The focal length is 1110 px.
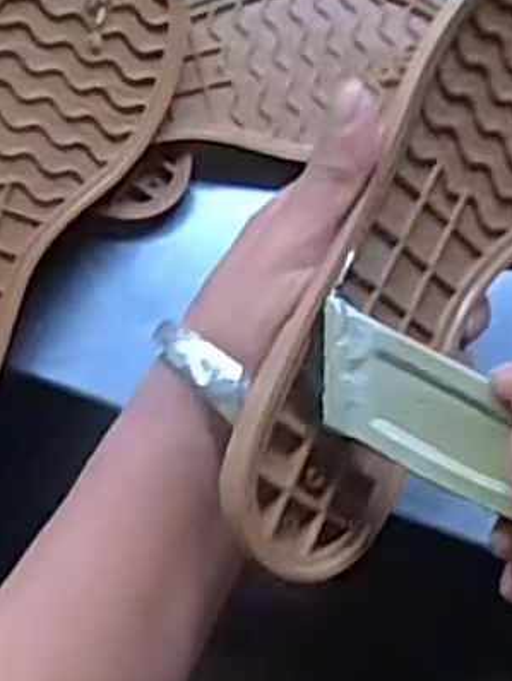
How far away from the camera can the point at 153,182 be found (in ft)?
1.701

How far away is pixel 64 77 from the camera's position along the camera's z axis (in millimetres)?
490

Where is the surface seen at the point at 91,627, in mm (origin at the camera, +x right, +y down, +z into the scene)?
(-47, 82, 321)

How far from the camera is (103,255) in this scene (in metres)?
0.526

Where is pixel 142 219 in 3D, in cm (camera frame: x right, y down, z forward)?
(-5.2, -5.6, 51.9)

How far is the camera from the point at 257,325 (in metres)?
0.334

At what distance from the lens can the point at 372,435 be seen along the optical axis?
0.313 metres

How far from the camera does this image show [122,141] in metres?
0.502

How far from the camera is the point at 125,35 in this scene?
0.493 m

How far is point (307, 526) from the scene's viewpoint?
0.334m

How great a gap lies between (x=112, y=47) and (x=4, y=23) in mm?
46

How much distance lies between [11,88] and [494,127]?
21.9 cm

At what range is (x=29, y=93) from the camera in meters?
0.487

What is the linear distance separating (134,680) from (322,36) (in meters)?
0.312

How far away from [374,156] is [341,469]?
9.6 cm

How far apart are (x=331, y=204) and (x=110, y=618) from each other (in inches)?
5.43

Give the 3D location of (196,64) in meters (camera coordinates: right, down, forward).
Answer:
(-0.027, -0.126, 0.509)
